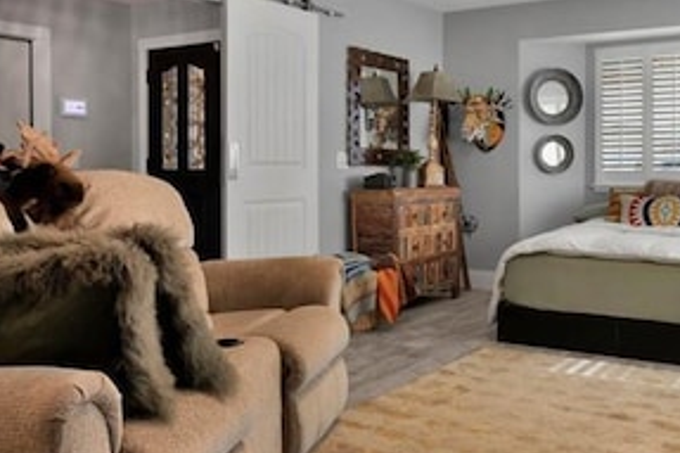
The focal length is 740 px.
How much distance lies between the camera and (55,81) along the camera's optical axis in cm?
616

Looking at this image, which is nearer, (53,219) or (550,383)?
(53,219)

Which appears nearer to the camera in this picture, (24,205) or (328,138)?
(24,205)

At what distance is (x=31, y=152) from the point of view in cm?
274

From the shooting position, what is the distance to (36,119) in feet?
20.0

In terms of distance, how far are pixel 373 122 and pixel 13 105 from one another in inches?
108

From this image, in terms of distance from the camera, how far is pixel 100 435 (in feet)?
5.06

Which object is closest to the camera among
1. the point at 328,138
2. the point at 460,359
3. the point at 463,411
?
the point at 463,411

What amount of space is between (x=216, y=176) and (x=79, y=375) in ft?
12.5

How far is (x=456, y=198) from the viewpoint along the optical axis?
608 cm

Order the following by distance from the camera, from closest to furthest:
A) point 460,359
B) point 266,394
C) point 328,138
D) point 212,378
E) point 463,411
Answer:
point 212,378, point 266,394, point 463,411, point 460,359, point 328,138

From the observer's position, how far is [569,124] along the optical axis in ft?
20.5

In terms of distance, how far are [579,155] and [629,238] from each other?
213 centimetres

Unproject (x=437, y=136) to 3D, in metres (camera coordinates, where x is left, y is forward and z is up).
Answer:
(-0.86, 6.36, 0.79)

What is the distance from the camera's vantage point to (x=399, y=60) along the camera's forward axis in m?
6.06

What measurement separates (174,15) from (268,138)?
72.2 inches

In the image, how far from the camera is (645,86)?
5.91 m

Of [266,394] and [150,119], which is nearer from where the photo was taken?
[266,394]

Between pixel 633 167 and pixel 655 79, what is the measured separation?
2.46 feet

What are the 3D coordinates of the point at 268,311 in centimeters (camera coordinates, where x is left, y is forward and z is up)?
(26, 296, -33)

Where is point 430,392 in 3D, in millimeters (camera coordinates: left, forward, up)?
(-439, 3511, -780)

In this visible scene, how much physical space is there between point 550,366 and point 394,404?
1066 mm

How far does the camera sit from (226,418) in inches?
75.6
